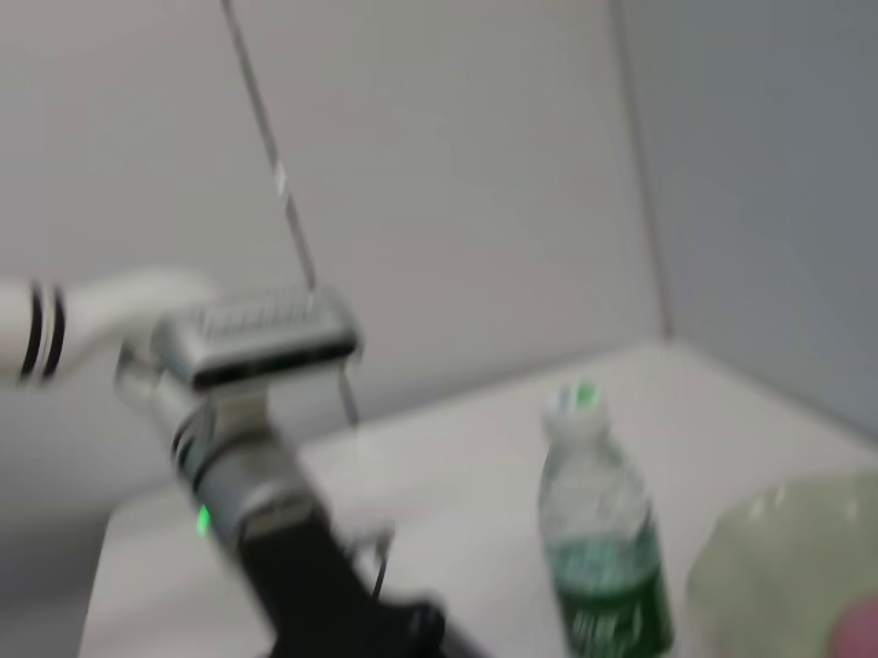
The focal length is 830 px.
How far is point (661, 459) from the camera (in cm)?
66.9
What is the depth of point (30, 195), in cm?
73.0
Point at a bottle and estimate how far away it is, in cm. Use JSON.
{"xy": [598, 533], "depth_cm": 40.6}
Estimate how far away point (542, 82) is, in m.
0.806
